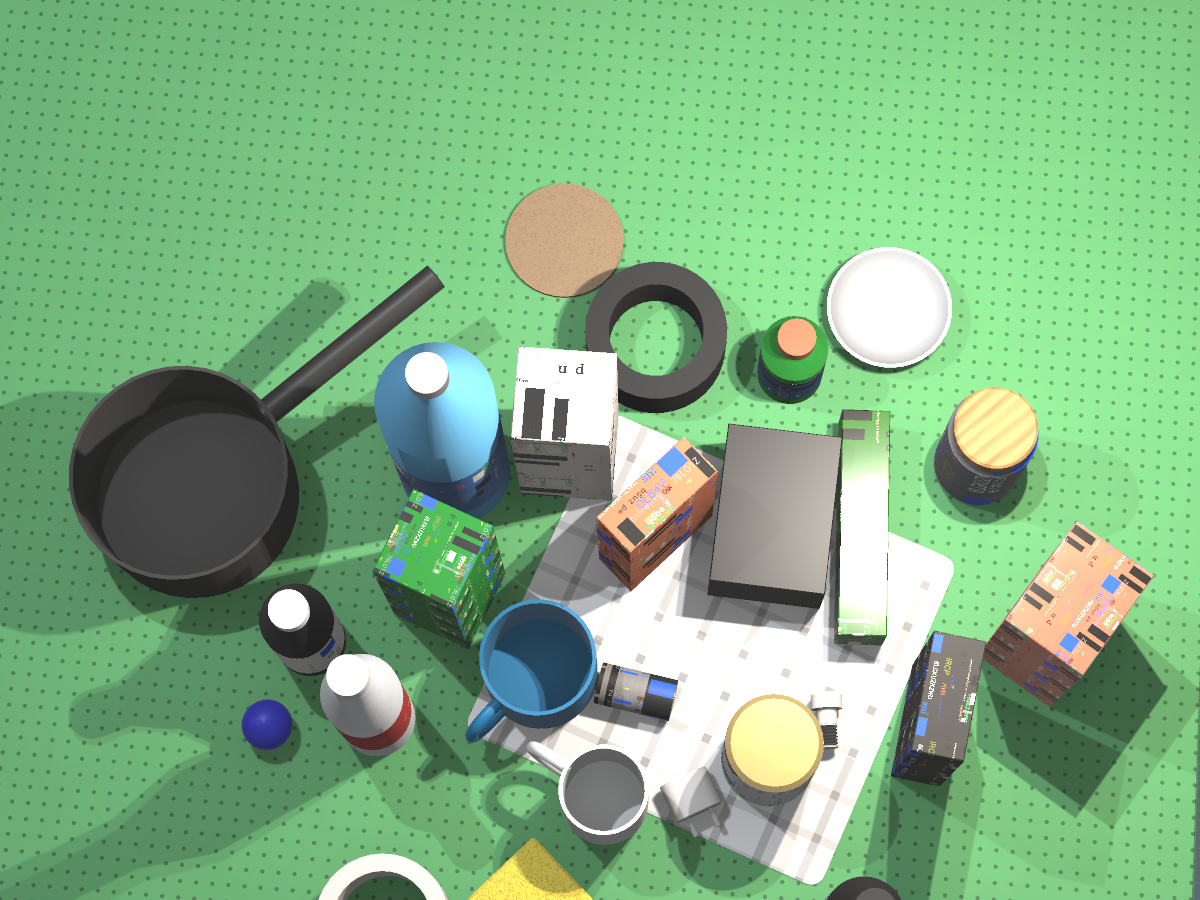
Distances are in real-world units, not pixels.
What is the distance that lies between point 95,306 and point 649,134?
1.572ft

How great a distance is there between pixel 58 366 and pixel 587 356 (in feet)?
1.575

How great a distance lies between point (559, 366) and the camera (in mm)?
2031

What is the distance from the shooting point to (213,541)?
2199 millimetres

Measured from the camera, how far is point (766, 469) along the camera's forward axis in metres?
2.142

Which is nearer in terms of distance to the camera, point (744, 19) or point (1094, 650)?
point (1094, 650)

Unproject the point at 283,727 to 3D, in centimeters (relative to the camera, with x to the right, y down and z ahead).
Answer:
(-24.7, 21.6, 213.5)

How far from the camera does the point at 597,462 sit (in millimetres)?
2075

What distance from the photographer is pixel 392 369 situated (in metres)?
1.976

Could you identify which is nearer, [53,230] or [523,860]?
[523,860]

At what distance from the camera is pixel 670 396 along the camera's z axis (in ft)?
7.138

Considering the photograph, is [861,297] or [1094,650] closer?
[1094,650]

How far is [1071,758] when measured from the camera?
2.153 meters

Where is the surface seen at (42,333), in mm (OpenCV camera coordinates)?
(-457, -96, 2245)

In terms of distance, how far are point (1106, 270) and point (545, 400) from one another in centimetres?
51.8

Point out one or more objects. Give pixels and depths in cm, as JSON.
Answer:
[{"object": "bolt", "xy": [827, 715], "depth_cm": 214.3}, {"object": "battery", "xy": [635, 691], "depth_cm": 213.6}]

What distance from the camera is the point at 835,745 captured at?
214.0 centimetres

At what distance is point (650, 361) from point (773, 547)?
204 mm
